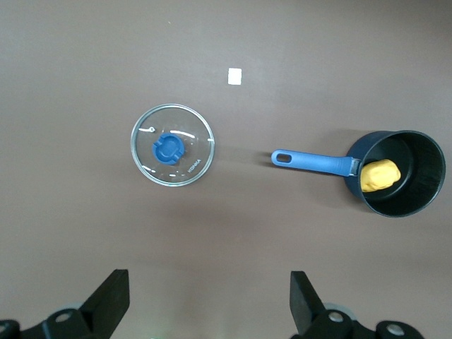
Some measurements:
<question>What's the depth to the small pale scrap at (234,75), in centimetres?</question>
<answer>54.7 centimetres</answer>
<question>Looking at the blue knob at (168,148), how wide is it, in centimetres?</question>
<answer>5.4 centimetres</answer>
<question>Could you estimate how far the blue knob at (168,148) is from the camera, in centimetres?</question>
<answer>52.4 centimetres</answer>
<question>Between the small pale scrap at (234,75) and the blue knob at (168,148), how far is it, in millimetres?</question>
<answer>197 millimetres</answer>
